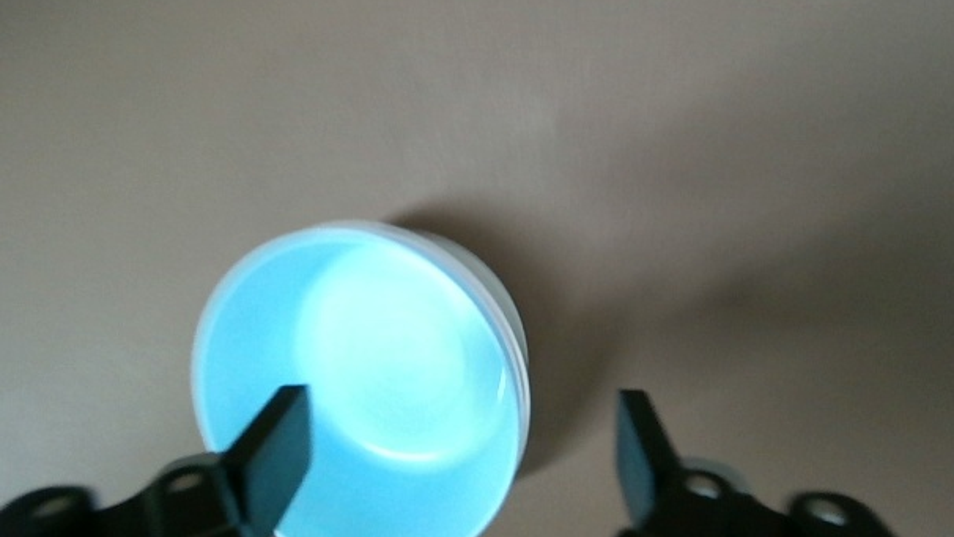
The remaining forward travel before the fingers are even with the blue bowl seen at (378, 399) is 0.085 m.
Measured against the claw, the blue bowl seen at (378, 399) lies left.
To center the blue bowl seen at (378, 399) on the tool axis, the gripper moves 0.042 m left and 0.038 m down.
